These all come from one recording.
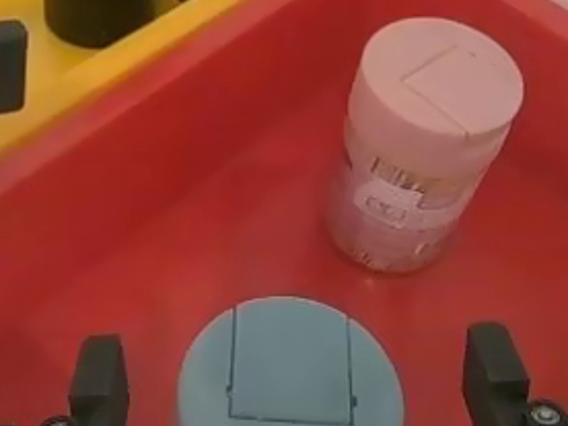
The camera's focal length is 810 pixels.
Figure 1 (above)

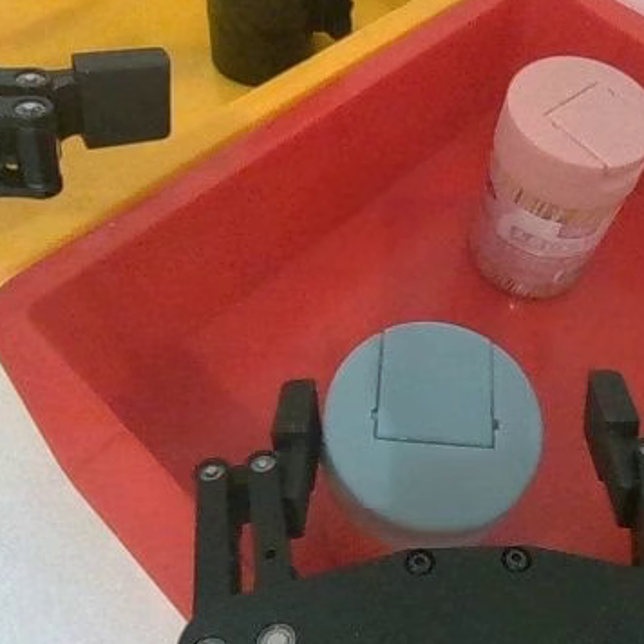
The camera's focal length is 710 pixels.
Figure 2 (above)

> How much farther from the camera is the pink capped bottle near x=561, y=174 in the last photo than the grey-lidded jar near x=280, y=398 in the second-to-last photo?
0.043 meters
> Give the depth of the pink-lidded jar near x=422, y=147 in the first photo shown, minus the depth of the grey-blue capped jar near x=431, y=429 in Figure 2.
0.079 meters
